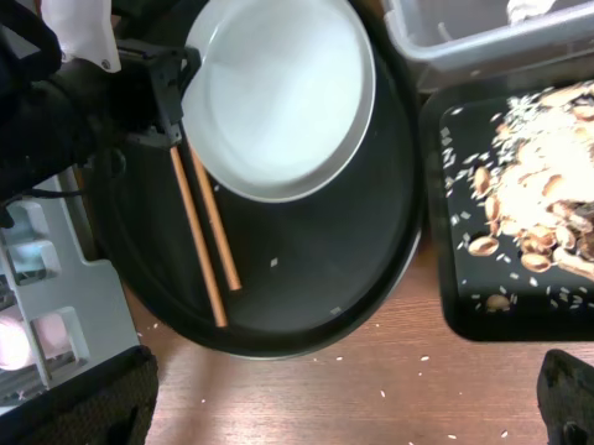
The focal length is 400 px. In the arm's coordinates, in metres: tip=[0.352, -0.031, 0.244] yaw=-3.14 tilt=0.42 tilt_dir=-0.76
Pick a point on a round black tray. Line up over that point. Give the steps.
Round black tray: pixel (339, 236)
Going straight down, the gripper lands at: (440, 225)
Offset right in the image ≈ -0.089 m
Offset up in the image ≈ -0.016 m
Image right, in the arm's axes = (cos(yaw), sin(yaw)) = (cos(-3.14), sin(-3.14)) = (-1.000, -0.002)
Image up, in the arm's axes = (-sin(yaw), cos(yaw)) = (0.002, -1.000)
Move = offset right × image right + offset up × image up = -0.089 × (-1.000, -0.002) + (-0.016) × (0.002, -1.000) = (0.089, 0.016) m
New position = tip + move = (0.352, -0.031) + (0.089, 0.016) = (0.441, -0.015) m
Length of the move = √(0.089² + 0.016²) = 0.090 m
Lined up to begin with (within 0.02 m)? 0.090 ≥ 0.02, so no
